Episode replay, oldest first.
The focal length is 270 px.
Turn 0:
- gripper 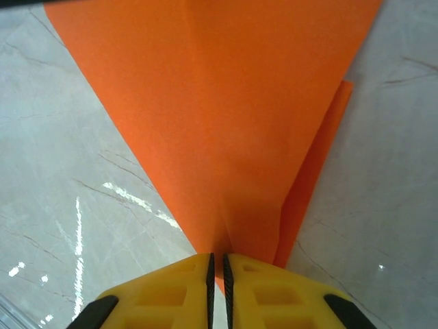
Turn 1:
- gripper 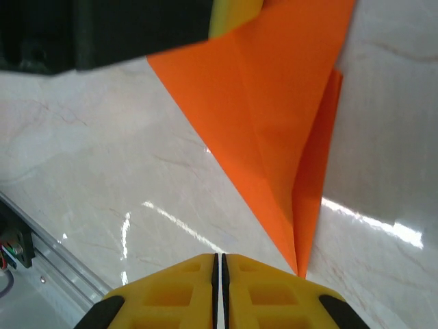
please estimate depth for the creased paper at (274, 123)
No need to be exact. The depth is 11 centimetres.
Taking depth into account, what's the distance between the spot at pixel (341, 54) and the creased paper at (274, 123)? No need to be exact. Looks like 4 centimetres.
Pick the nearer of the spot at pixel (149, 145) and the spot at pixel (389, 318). I'd say the spot at pixel (389, 318).
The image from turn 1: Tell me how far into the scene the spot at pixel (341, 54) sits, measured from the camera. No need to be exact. Depth: 9 centimetres.
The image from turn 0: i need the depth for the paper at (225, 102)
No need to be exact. Depth: 7 centimetres.
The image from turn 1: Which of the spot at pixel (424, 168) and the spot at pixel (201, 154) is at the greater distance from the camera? The spot at pixel (201, 154) is more distant.
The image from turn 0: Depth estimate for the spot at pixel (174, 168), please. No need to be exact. Roughly 9 centimetres from the viewpoint.
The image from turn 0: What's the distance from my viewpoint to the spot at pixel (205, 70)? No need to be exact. The spot at pixel (205, 70) sits about 7 centimetres away.
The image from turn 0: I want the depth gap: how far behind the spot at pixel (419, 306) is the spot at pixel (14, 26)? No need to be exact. Depth difference is 3 centimetres.
